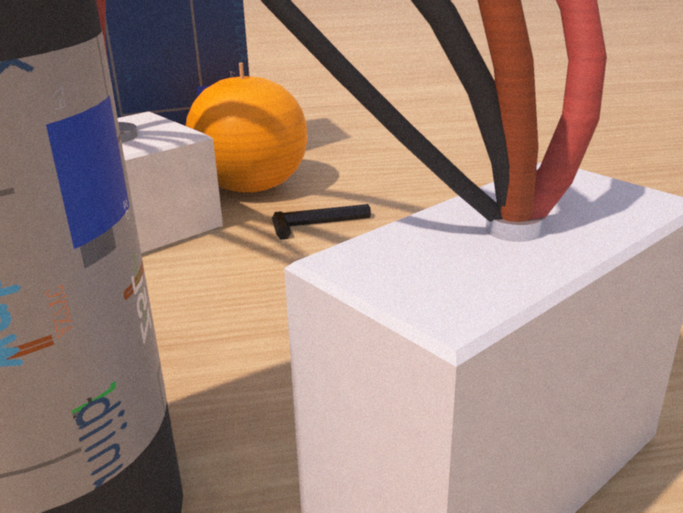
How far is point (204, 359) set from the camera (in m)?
0.30

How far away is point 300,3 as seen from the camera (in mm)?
1437

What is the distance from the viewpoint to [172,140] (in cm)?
38.6

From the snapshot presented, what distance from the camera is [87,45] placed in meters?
0.15

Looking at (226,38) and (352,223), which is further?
(226,38)

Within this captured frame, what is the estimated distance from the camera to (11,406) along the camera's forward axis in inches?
6.19

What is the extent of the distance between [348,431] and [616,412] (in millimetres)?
89

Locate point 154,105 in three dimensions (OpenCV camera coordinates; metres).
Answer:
(-0.132, -0.107, 0.480)

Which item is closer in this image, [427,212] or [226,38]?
[427,212]

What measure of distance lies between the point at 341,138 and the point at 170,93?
0.520 feet

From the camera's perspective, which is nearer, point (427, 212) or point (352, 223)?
point (427, 212)

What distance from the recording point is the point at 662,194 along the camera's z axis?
0.21 meters

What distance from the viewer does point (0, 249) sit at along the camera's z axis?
5.61 inches

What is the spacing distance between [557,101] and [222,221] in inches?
15.76

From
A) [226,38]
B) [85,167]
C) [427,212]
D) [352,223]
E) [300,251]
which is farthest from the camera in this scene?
[226,38]

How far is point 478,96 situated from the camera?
16.6 cm

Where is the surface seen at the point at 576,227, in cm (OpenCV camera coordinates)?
(6.6, -0.8, 19.1)

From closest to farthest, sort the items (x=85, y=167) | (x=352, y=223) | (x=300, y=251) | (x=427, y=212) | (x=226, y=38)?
1. (x=85, y=167)
2. (x=427, y=212)
3. (x=300, y=251)
4. (x=352, y=223)
5. (x=226, y=38)

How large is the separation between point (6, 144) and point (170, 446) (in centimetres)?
11.2

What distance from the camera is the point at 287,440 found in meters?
0.25

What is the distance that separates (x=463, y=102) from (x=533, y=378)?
55.3 cm

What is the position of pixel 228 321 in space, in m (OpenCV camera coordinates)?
(-0.054, 0.031, 0.325)
